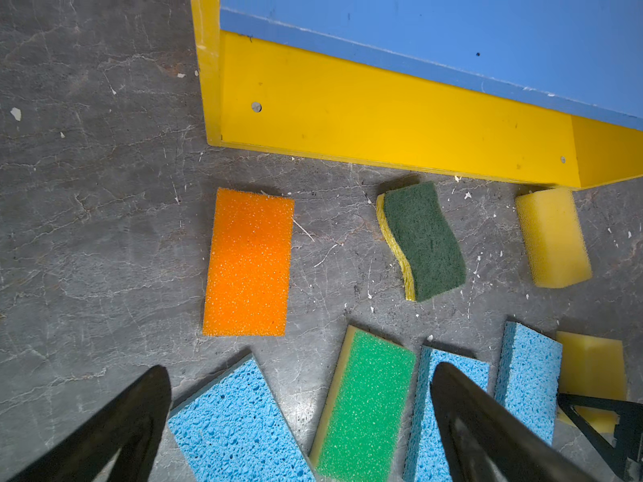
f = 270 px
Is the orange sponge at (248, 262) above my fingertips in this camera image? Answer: Yes.
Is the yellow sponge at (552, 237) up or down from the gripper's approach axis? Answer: To aim directly at the yellow sponge at (552, 237), the end effector must shift, in its own frame, down.
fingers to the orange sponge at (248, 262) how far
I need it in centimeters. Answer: My estimate: 14.5 cm.
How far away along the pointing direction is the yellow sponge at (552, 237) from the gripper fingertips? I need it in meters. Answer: I'd say 0.226 m.
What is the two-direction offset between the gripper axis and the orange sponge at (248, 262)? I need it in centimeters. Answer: Shift 4.5 cm to the left and 3.9 cm down.
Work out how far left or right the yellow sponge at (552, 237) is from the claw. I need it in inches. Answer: 12.0 in to the right.
